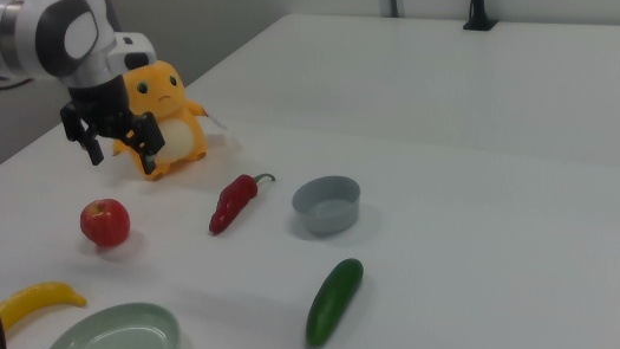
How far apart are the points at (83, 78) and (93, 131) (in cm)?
11.8
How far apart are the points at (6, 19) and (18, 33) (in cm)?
2.3
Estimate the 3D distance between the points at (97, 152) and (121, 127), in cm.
9.9
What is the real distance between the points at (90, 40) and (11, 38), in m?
0.092
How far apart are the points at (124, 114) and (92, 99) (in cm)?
5.2
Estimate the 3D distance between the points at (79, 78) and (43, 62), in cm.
12.3
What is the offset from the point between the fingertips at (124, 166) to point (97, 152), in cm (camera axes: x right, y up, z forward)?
-4.2, 2.2, 0.0
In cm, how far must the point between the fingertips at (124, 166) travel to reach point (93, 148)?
5.3
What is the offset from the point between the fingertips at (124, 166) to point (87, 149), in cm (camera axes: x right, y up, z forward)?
-5.0, 2.5, -1.6
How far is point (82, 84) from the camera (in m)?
0.973
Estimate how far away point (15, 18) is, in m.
0.835
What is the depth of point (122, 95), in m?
1.023
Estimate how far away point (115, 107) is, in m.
1.018
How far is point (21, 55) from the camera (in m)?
0.841
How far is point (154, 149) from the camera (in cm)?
105.7
